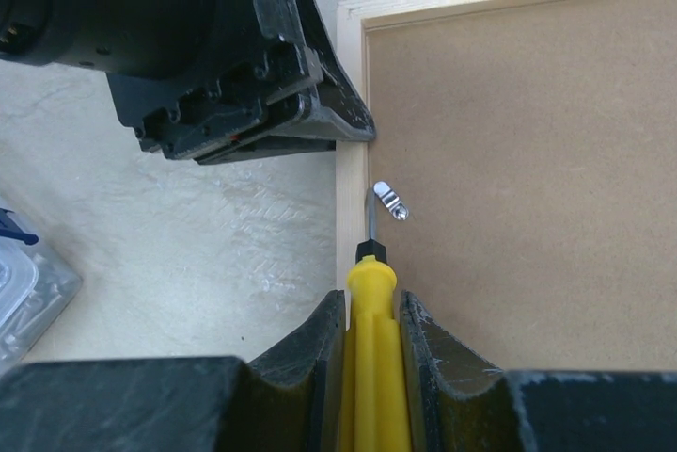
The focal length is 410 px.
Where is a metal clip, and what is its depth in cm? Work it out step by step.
Pixel: (388, 197)
Edges: (377, 182), (406, 219)
Size in the image = √((406 − 377)² + (219 − 182)²) = 47 px
Real size ≈ 2.4 cm
Depth = focal length × real size ÷ size in the image = 410 × 2.4 ÷ 47 = 20.9 cm
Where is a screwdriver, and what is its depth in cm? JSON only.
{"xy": [374, 410], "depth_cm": 10.4}
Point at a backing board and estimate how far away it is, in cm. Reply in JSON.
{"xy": [571, 151], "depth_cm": 19.9}
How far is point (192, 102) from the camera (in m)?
0.133
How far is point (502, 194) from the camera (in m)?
0.202
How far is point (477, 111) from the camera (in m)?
0.211
